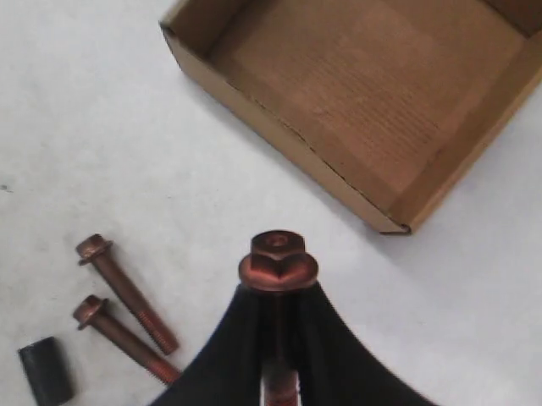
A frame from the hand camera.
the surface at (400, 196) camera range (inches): 9
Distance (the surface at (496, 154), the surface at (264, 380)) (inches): 7
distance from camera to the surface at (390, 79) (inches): 9
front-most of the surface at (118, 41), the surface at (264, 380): surface at (264, 380)
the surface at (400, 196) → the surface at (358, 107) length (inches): 2
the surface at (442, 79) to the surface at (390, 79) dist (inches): 1
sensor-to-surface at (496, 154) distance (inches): 9
